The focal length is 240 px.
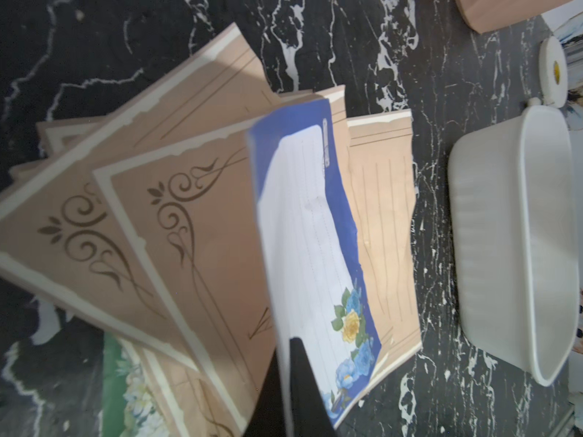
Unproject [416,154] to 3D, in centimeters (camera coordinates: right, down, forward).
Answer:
(11.9, -5.7, 23.2)

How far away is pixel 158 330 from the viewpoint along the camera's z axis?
0.327 ft

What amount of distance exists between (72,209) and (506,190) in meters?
0.301

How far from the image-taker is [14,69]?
9.2cm

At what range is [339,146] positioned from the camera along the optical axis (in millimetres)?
137

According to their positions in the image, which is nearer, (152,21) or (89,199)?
(89,199)

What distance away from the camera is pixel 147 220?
0.096 m

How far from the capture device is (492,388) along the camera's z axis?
12.79 inches

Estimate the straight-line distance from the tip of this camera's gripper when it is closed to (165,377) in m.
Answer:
0.060

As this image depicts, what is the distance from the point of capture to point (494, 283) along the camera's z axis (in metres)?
0.226

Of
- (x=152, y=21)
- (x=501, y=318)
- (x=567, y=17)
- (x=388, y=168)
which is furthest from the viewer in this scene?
(x=567, y=17)

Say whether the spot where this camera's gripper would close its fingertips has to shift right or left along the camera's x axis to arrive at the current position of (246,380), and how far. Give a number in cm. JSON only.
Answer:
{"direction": "left", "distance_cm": 2.2}

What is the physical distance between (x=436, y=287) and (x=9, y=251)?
30.0 centimetres

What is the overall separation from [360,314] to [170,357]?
0.107 metres

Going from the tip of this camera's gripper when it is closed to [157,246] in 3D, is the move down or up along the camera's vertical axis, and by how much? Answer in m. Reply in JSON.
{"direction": "up", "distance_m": 0.038}

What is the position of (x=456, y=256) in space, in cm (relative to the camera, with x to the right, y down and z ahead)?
(17.4, 3.7, 25.8)

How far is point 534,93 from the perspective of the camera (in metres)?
0.420

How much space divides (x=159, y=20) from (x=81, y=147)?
7.3 centimetres

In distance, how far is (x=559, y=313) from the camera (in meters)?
0.290

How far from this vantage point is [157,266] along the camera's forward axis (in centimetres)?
9.8

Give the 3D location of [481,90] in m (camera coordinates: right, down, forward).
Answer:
(0.242, -0.152, 0.308)

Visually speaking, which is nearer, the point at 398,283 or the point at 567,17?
the point at 398,283

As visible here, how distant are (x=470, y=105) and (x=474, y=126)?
0.024 meters

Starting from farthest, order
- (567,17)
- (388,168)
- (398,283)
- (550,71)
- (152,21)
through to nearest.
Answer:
(567,17), (550,71), (398,283), (388,168), (152,21)

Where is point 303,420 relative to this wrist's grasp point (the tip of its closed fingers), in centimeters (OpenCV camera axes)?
(0.3, -0.2, -3.5)

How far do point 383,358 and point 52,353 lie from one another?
0.641ft

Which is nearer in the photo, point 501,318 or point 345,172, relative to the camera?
point 345,172
